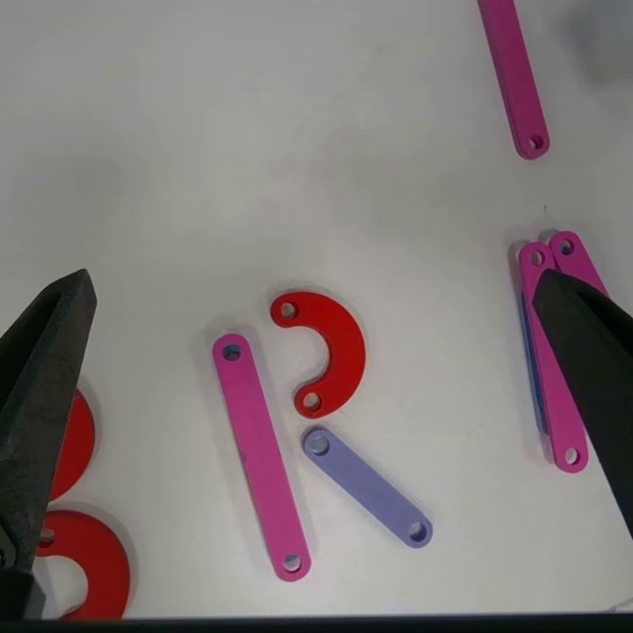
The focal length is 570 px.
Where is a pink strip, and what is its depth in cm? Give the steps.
Location: (255, 436)
Edges: (226, 335), (296, 580)
Apparent span = sqrt((296 - 226)**2 + (580 - 335)**2) = 255 px
True span ~ 13.2 cm
Distance = focal length * true span / apparent span = 570 * 13.2 / 255 = 29.5 cm
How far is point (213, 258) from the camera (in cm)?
30.9
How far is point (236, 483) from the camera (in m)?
0.300
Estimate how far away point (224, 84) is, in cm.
31.8
